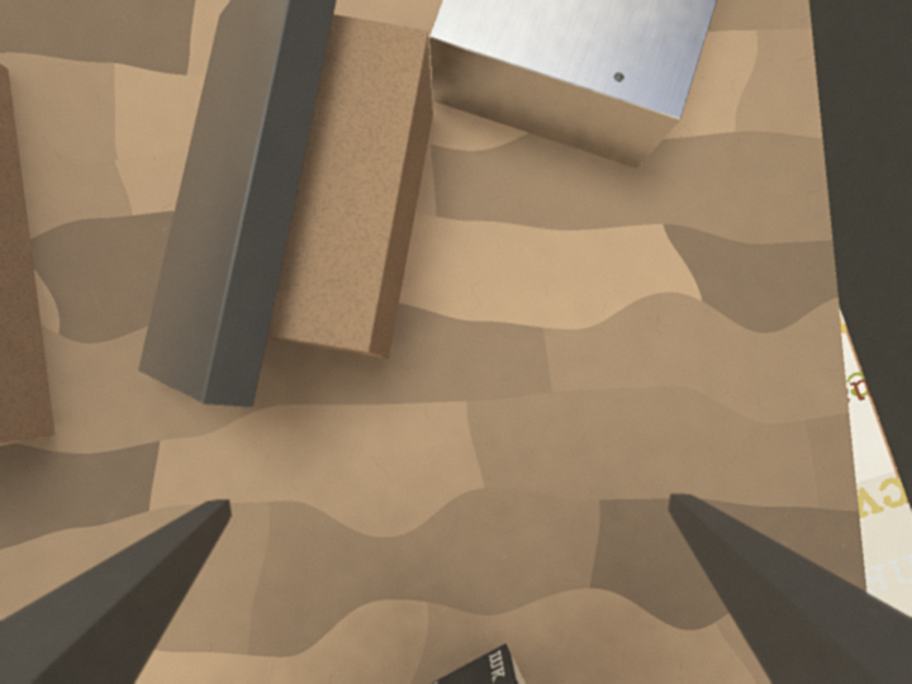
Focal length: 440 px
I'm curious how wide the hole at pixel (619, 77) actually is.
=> 0.4 cm
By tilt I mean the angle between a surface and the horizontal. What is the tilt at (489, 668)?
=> 90°
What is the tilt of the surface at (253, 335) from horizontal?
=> 46°
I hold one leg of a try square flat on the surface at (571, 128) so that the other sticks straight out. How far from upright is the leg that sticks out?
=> 90°
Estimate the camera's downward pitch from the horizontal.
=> 85°
